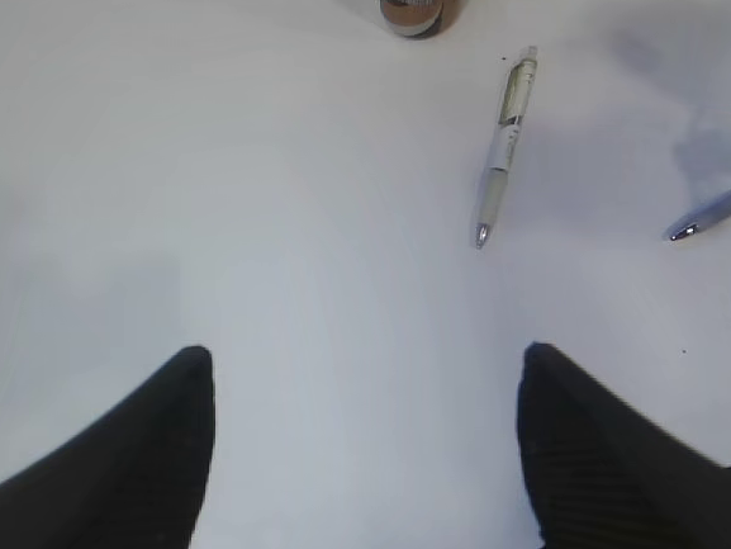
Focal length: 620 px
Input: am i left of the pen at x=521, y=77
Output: Yep.
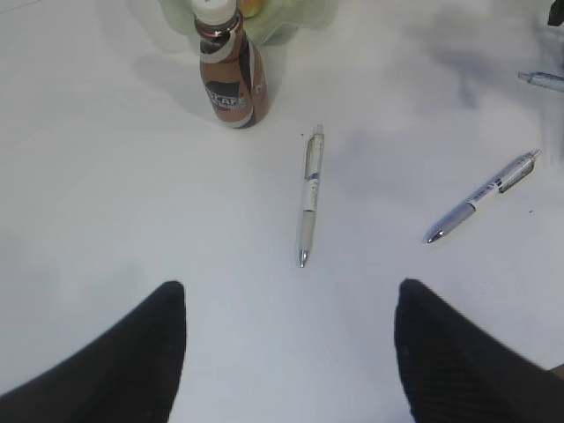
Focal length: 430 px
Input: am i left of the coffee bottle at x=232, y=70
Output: Nope.
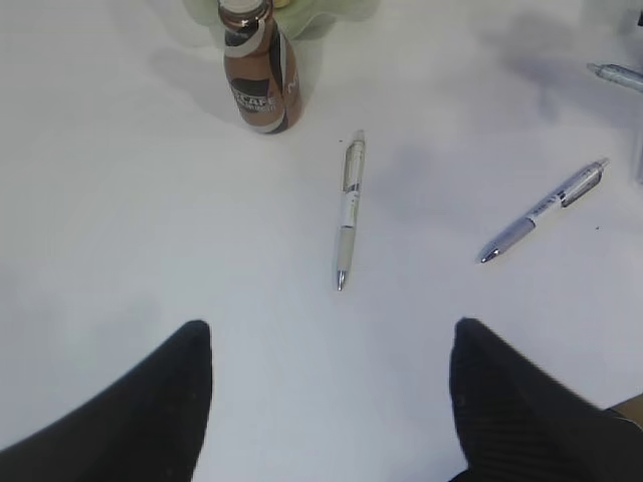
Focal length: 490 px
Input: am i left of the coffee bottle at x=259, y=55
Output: Nope.
